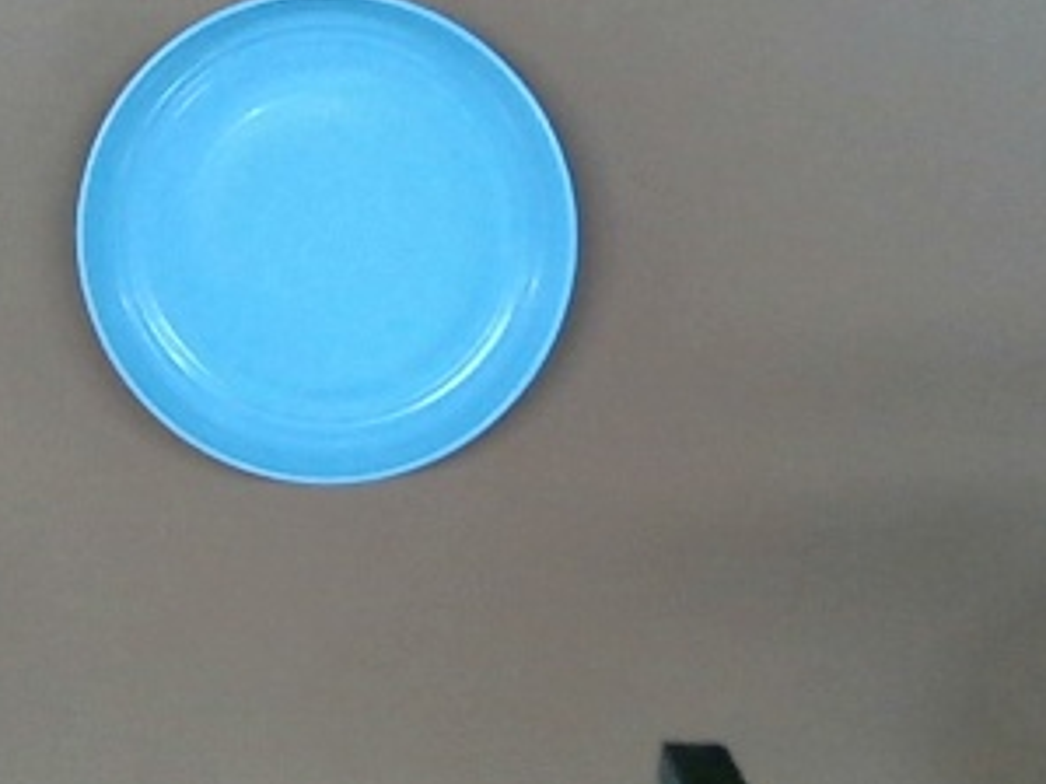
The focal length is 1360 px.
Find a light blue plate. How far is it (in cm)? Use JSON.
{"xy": [327, 250], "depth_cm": 55.8}
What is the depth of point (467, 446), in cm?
57.7
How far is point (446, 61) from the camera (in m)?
0.538
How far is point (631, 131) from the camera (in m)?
0.554
